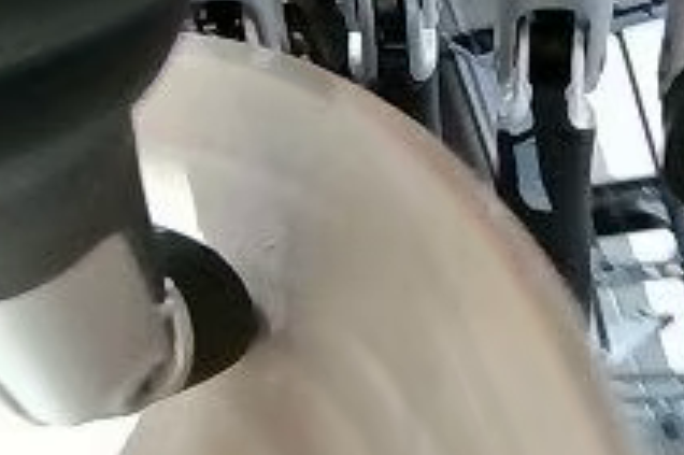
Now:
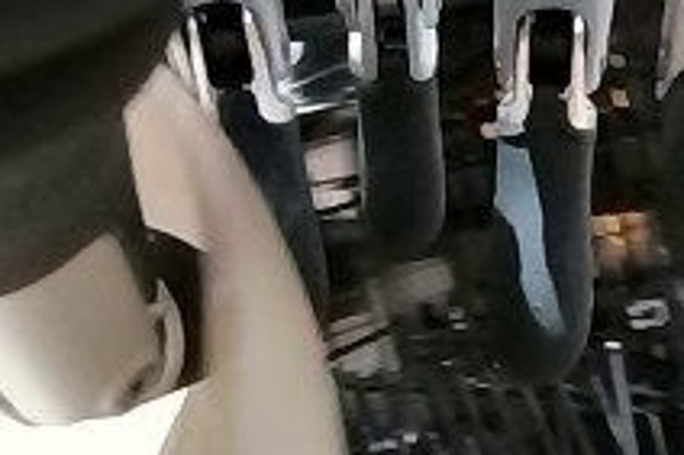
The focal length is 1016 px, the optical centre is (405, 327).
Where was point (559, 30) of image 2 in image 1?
on the gripper
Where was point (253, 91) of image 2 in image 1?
moved
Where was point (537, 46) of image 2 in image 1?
on the gripper
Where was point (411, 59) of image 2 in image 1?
on the gripper
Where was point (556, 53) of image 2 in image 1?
on the gripper
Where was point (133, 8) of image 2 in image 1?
on the gripper
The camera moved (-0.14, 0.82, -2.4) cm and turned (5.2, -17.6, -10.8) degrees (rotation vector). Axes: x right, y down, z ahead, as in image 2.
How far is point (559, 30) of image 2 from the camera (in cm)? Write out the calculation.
Same point in image 1: it moves with the camera, so can't triangulate
Depth by eye ≈ 14.5 cm
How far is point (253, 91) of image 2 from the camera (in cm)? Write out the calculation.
Same point in image 1: it moved, so can't triangulate
Depth by eye ≈ 15.0 cm
